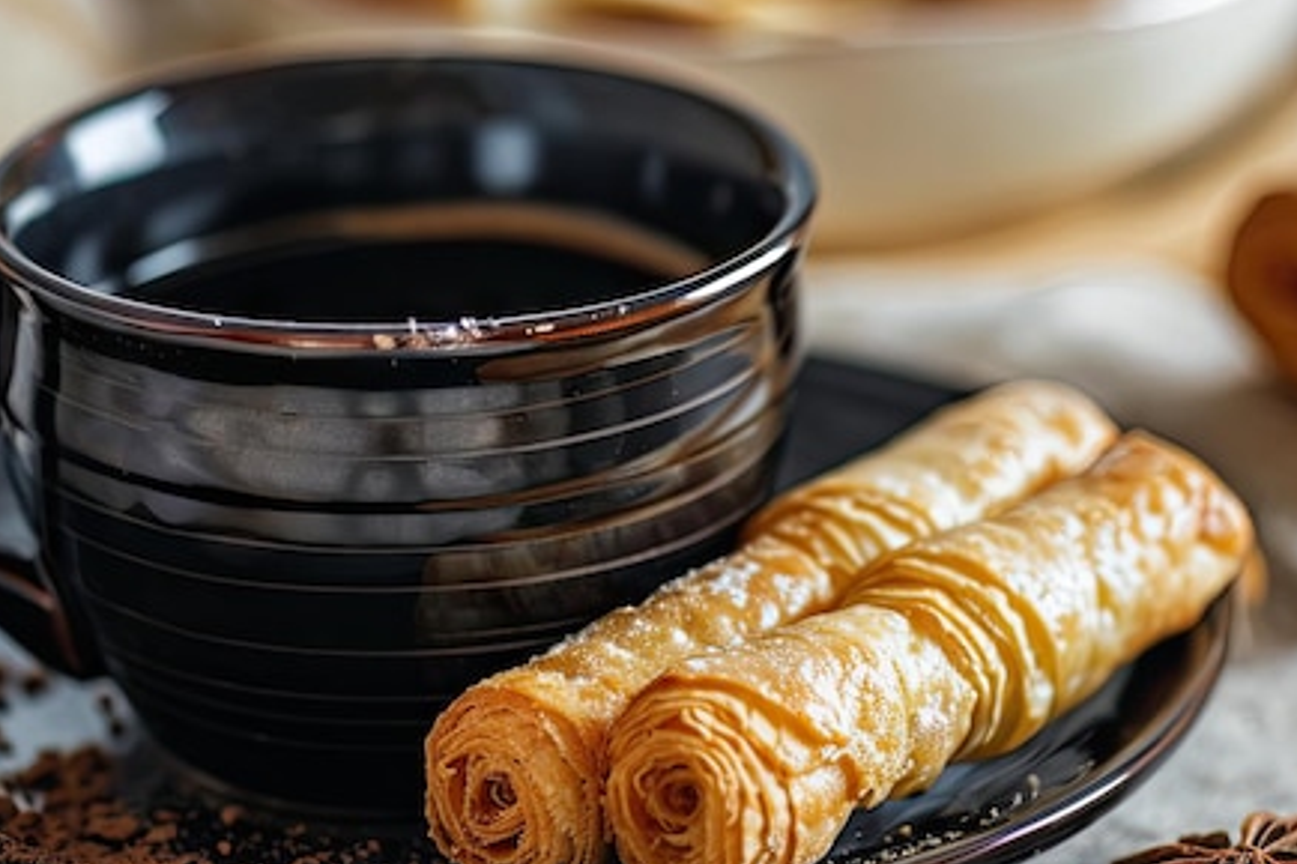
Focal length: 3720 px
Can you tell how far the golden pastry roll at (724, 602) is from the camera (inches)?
15.5 inches
